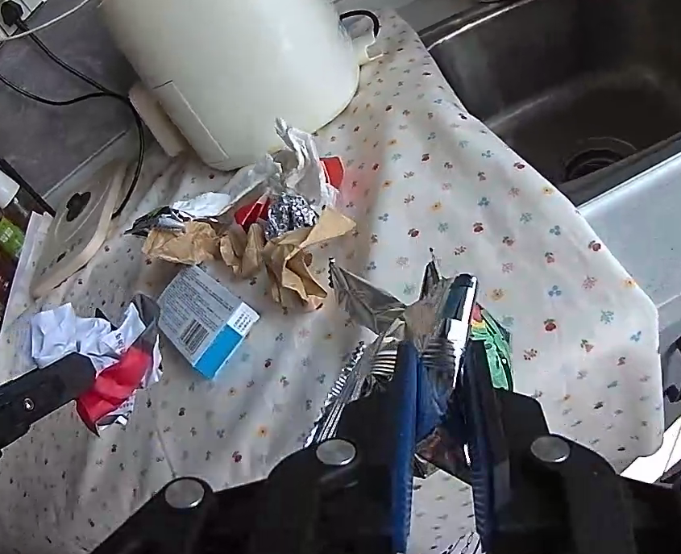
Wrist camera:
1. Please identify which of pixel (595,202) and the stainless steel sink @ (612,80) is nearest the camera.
pixel (595,202)
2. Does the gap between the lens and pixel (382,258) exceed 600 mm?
no
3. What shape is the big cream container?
Roughly cylindrical
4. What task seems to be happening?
Picking up discarded packaging
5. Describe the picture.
A gripper holds a shiny crumpled wrapper above a flower-patterned cloth scattered with paper and packaging, with a cream container and a sink behind.
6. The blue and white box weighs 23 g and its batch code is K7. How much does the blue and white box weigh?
23 g
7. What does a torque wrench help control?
It helps control how tightly a bolt or nut is fastened.
